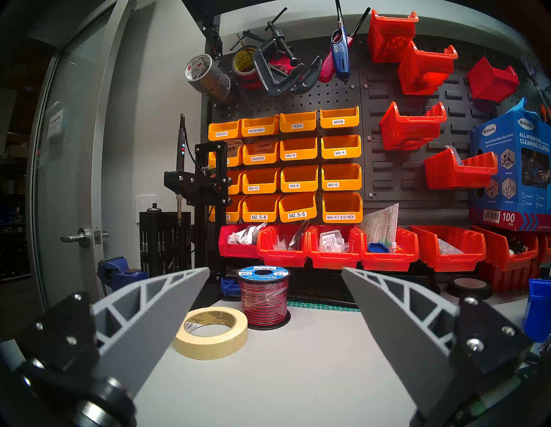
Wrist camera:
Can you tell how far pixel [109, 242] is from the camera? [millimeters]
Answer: 933 mm.
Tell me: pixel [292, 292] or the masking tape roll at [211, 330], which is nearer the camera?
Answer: The masking tape roll at [211, 330].
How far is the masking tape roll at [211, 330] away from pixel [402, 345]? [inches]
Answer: 13.0 in.
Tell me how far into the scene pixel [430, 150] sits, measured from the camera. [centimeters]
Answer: 49.6 cm.
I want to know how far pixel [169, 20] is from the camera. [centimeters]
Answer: 83.6 cm.
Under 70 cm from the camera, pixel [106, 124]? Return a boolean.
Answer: False
